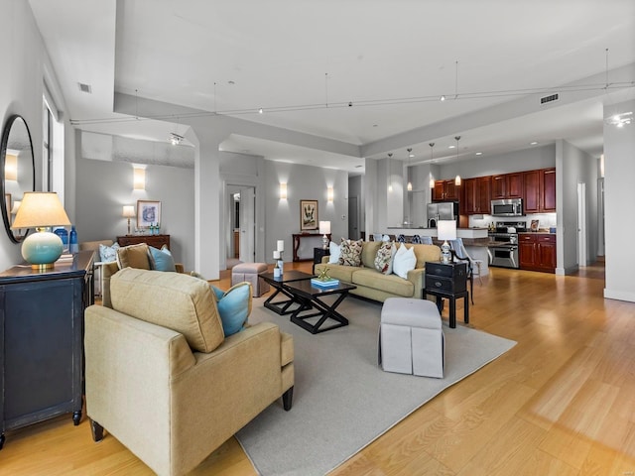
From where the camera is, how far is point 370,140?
8023mm

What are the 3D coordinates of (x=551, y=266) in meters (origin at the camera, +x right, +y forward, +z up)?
(5.31, 7.10, -0.64)

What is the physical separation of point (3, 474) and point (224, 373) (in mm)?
1178

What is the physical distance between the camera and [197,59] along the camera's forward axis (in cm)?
404

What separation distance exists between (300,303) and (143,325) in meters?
2.92

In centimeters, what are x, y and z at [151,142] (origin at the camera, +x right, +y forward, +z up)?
(-360, 677, 208)

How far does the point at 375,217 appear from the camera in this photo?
28.2 feet

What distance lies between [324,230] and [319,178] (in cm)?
344

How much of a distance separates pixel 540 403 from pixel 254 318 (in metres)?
2.93

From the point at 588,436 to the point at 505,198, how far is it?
7.57m

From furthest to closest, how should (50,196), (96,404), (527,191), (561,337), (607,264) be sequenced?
1. (527,191)
2. (607,264)
3. (561,337)
4. (50,196)
5. (96,404)

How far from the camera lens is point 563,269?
688cm

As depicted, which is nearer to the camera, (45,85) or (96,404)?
(96,404)

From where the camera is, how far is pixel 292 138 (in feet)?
23.1

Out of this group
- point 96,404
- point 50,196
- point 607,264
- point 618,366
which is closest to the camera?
point 96,404

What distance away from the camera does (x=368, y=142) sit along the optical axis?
324 inches

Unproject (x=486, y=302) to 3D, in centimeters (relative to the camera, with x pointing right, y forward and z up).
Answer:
(251, 463, -96)

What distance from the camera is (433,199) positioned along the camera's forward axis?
9766mm

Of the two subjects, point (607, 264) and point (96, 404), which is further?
point (607, 264)

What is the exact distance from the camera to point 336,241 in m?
10.2

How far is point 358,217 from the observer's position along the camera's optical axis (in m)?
11.9

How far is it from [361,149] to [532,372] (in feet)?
22.9

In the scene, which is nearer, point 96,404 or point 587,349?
point 96,404
